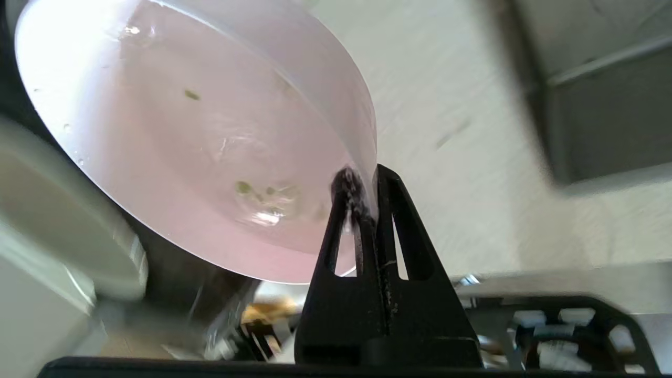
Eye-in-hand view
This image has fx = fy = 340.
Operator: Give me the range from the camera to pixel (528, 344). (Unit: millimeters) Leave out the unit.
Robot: 424
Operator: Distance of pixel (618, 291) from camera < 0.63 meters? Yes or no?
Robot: yes
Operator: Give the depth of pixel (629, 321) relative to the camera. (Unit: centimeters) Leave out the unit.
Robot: 37.1
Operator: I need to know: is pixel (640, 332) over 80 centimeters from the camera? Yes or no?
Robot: no
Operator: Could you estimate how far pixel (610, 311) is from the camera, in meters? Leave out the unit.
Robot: 0.378
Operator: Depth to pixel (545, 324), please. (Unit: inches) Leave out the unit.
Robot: 16.3
